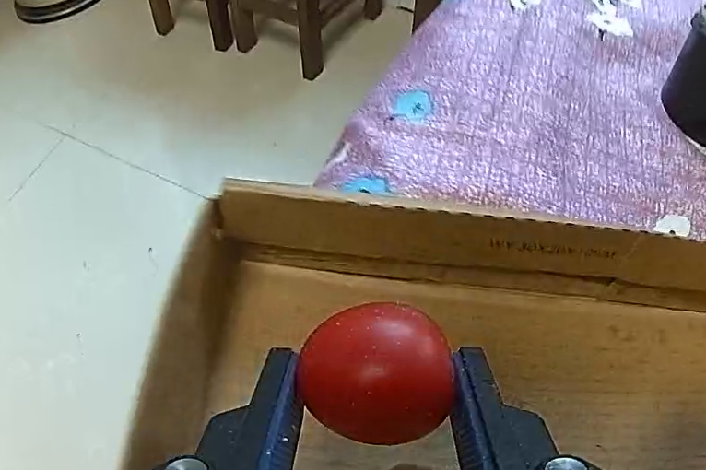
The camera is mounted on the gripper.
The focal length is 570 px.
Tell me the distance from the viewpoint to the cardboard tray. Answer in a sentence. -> The cardboard tray has a depth from the camera of 18.2 cm.
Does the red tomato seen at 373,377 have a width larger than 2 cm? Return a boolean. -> True
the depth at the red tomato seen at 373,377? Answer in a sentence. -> Measured from the camera, the red tomato seen at 373,377 is 10.2 cm away.
